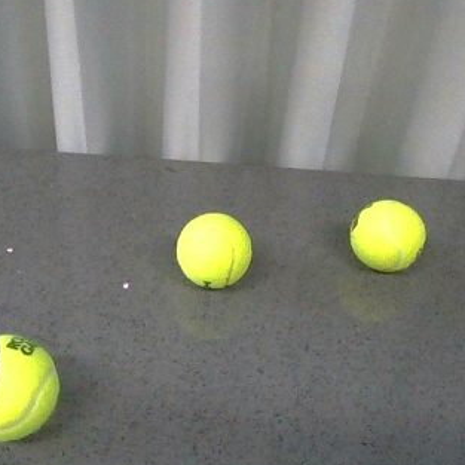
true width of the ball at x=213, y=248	7 centimetres.
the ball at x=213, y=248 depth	51 centimetres.
